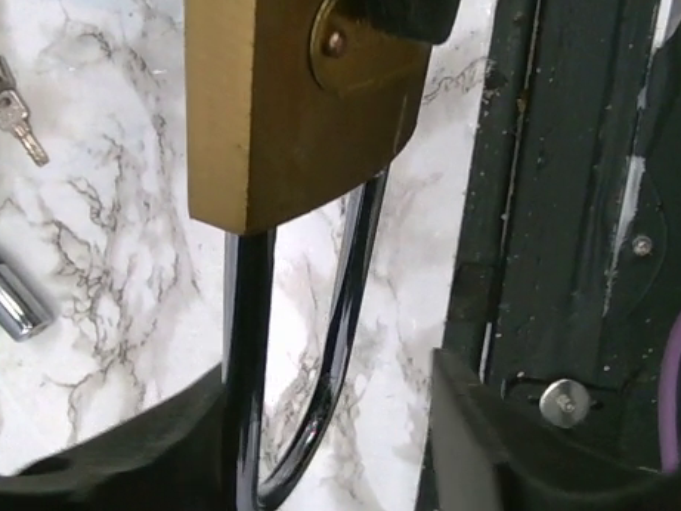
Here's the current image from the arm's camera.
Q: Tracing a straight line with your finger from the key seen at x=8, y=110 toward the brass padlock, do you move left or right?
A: Right.
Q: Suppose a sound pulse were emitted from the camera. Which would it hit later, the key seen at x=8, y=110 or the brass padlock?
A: The key.
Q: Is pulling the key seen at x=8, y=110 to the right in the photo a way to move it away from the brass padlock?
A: No.
